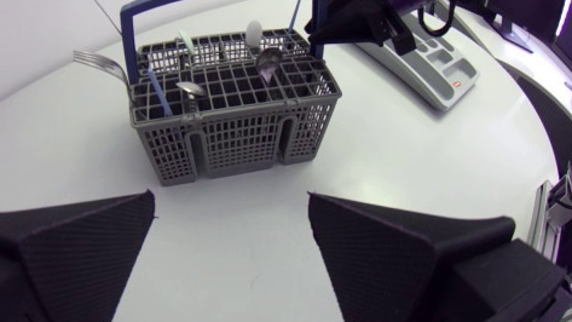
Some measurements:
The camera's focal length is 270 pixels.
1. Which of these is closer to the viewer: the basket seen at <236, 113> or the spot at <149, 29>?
basket seen at <236, 113>
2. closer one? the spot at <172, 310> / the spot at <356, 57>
spot at <172, 310>
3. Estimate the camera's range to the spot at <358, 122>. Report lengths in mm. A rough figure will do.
437
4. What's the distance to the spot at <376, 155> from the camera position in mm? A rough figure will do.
403
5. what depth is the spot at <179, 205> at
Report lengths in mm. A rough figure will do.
312
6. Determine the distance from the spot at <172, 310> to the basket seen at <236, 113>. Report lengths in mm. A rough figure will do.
217
